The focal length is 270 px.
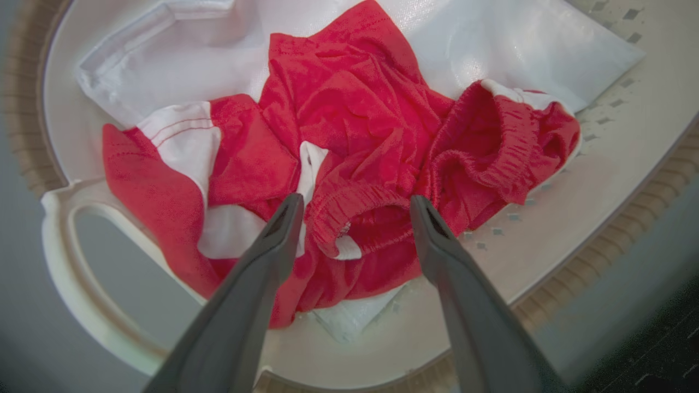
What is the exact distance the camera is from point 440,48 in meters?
0.190

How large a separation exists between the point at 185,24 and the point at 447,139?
0.177 meters

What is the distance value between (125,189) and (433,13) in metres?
0.223

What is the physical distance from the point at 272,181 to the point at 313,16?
128 millimetres

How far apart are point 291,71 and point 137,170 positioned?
0.355ft

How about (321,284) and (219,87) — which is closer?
(321,284)

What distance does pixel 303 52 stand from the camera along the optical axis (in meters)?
0.180

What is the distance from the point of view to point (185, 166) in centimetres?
14.8

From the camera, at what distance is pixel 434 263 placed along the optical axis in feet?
0.284

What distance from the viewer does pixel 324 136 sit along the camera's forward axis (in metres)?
0.168

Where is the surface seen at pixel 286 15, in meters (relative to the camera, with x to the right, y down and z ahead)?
(-0.046, -0.137, 0.187)

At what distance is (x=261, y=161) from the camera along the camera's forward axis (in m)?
0.162

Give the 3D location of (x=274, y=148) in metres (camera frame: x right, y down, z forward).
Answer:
(-0.048, -0.036, 0.165)

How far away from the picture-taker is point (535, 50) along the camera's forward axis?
17.2cm

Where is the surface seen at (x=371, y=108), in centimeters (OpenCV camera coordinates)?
(1.3, -6.1, 16.5)

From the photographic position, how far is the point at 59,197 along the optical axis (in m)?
0.110

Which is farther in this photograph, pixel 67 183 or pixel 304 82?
pixel 304 82

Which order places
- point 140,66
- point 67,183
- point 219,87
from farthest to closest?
point 219,87 → point 140,66 → point 67,183

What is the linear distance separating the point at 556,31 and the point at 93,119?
0.918ft

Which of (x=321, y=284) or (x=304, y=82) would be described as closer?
(x=321, y=284)

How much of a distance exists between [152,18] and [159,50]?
1.6 cm

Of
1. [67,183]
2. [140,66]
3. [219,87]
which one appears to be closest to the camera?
[67,183]

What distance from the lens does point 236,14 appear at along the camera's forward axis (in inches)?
6.89
